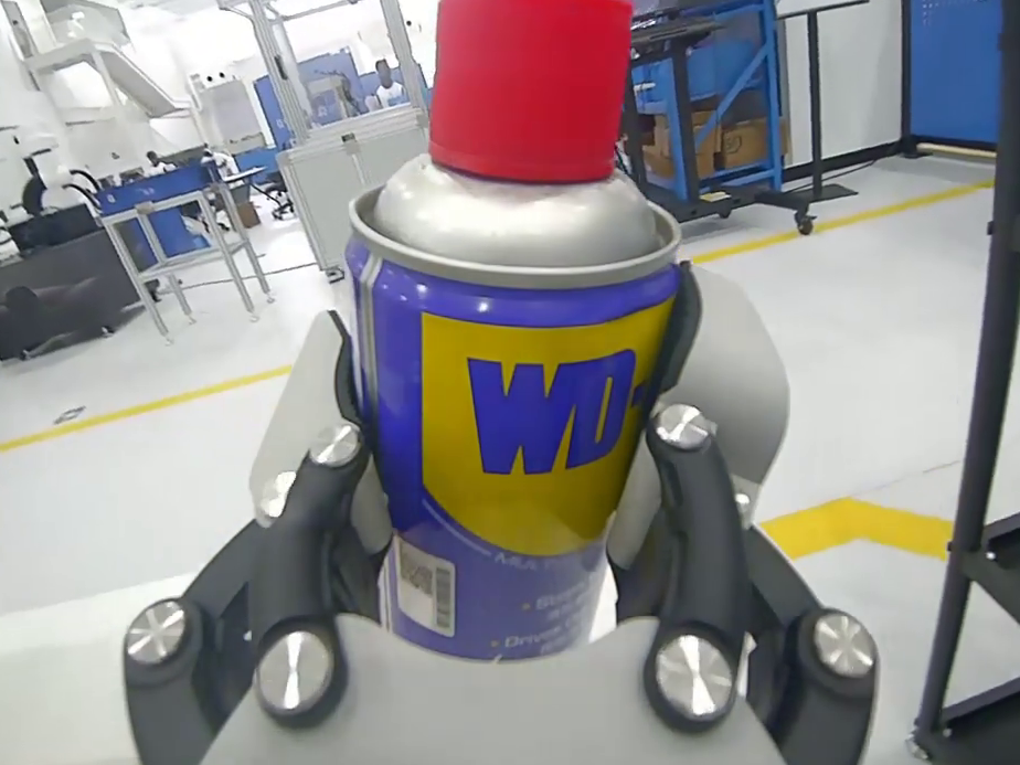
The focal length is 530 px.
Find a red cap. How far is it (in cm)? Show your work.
Position in the image: (531, 64)
Edges: (437, 76), (624, 89)
Size in the image = √((624 − 437)² + (89 − 76)²) = 187 px
Real size ≈ 2.9 cm
Depth = focal length × real size ÷ size in the image = 530 × 2.9 ÷ 187 = 8.2 cm
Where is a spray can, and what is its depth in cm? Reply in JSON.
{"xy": [512, 271], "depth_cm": 7.5}
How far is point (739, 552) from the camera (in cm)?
6.7
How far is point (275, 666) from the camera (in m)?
0.057
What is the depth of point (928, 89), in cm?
273.6
